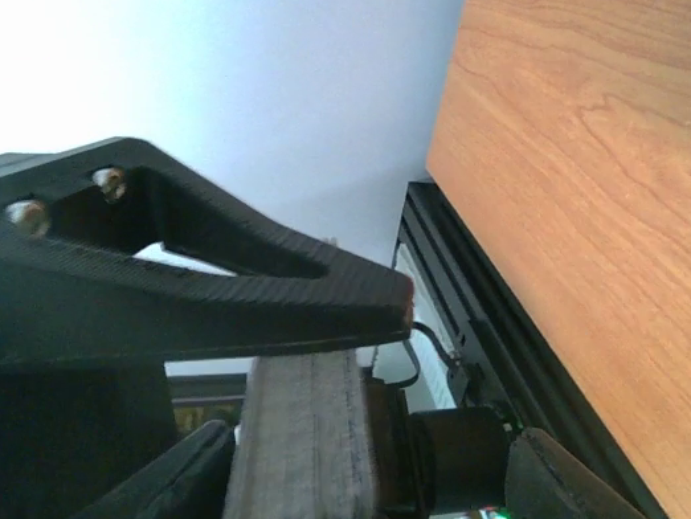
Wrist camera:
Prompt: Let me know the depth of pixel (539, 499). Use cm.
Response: Roughly 7.4 centimeters from the viewpoint.

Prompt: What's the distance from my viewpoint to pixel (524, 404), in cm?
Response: Roughly 31.6 centimeters from the viewpoint.

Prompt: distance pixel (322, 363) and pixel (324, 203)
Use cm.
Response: About 47.9 centimeters.

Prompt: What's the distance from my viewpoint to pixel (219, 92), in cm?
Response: Roughly 47.0 centimeters from the viewpoint.

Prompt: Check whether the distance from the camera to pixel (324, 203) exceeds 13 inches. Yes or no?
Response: Yes

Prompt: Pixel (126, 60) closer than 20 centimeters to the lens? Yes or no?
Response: No

